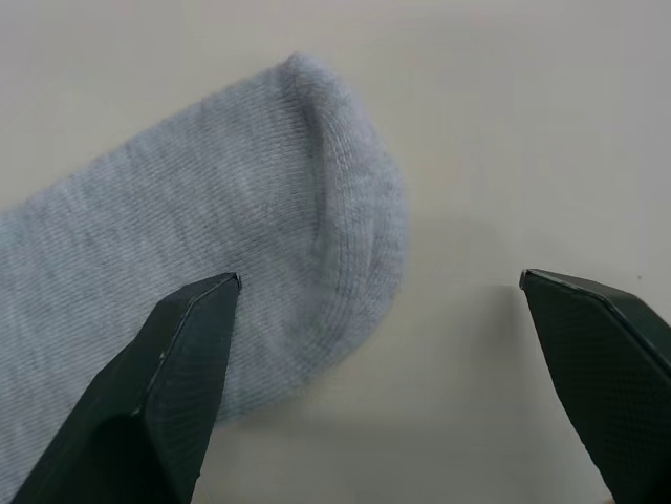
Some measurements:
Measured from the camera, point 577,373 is 7.8 centimeters away.
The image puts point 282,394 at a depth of 9.5 centimeters.
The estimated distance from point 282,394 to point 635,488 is 6.7 centimeters.
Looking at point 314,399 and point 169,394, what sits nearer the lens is point 169,394.
